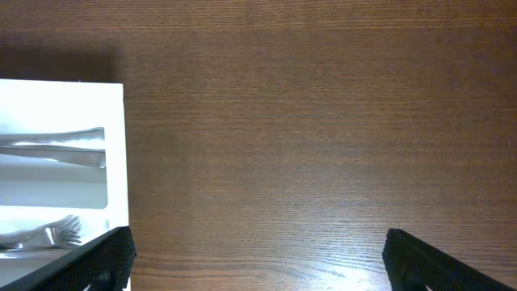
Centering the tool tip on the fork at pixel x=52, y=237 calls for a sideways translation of 0.23 m left.
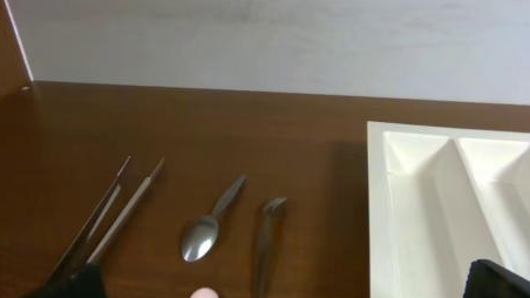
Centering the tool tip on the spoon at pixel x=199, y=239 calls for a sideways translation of 0.08 m left.
